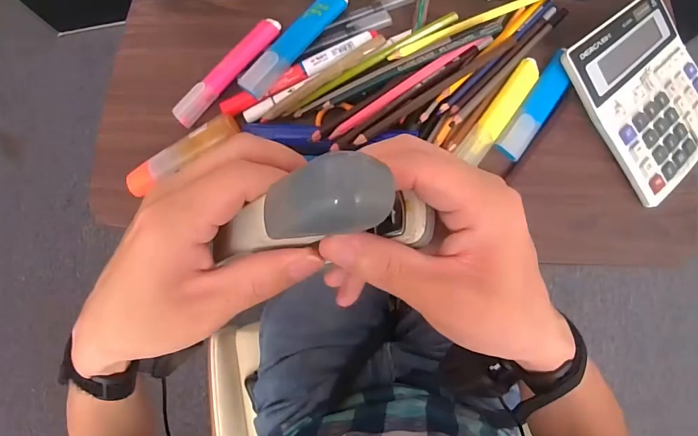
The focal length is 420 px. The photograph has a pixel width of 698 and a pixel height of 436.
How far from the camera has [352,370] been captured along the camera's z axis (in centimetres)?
48.1

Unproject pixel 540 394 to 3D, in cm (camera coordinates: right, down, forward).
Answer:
(11.5, 11.0, 22.3)

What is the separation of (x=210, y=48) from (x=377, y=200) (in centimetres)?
27.8

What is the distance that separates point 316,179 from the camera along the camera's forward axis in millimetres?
170

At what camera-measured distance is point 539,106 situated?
31.6cm

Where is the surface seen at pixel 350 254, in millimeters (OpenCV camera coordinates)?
(1, 16, 187)

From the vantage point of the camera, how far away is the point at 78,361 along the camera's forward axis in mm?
202

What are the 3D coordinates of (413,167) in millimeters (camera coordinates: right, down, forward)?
(28, -22, 181)

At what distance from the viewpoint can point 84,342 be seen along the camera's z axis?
196 millimetres

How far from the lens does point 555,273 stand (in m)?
1.051

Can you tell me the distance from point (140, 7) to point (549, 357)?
18.18 inches

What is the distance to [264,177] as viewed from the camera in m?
0.199

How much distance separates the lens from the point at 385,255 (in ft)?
0.605

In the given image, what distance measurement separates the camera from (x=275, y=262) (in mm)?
190
